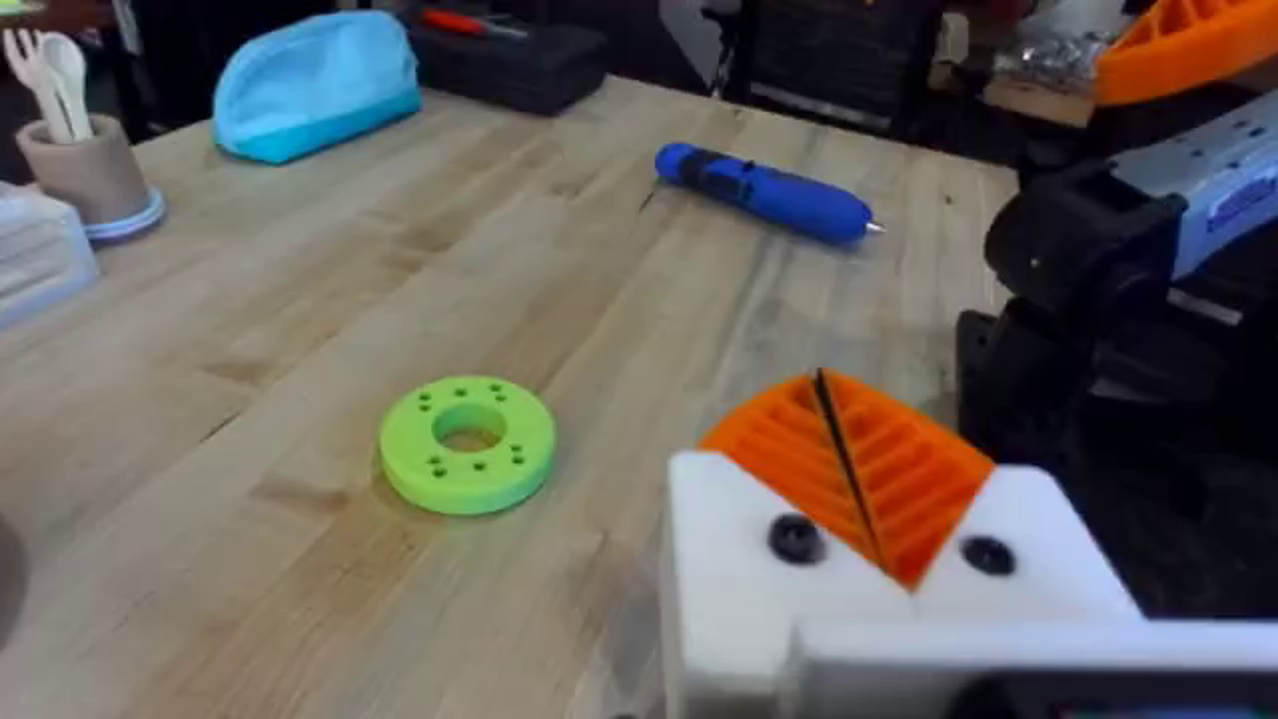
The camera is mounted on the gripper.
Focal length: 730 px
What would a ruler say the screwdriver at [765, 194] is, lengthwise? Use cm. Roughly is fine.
About 21 cm
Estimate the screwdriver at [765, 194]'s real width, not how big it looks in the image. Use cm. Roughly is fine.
About 4 cm
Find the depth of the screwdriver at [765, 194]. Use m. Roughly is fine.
About 0.63 m
